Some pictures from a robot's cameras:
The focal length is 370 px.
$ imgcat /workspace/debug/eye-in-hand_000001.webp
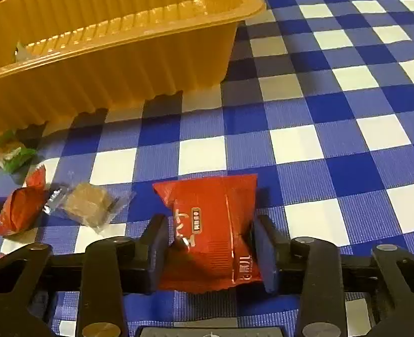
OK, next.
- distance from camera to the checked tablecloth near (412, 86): 230 mm
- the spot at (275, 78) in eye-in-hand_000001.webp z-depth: 260 mm
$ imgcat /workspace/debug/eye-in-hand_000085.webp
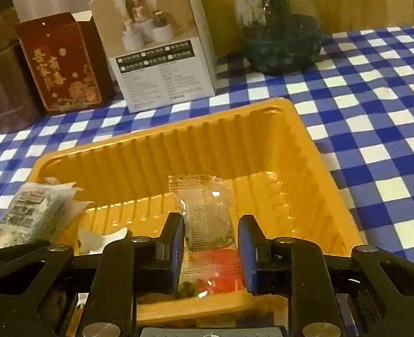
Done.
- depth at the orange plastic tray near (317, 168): 271 mm
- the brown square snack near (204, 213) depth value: 143 mm
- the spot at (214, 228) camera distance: 141 mm
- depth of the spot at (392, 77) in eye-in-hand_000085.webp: 470 mm
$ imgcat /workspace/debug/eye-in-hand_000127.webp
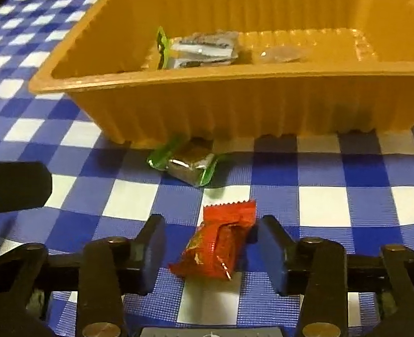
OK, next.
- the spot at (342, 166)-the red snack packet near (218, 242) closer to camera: the red snack packet near (218, 242)
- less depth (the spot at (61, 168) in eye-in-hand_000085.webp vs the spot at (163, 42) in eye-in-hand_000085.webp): the spot at (61, 168) in eye-in-hand_000085.webp
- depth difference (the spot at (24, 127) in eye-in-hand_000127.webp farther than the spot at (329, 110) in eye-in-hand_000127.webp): 60 mm
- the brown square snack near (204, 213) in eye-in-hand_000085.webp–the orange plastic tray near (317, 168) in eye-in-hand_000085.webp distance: 153 mm
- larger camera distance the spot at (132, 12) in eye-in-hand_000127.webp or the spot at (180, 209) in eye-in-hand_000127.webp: the spot at (132, 12) in eye-in-hand_000127.webp
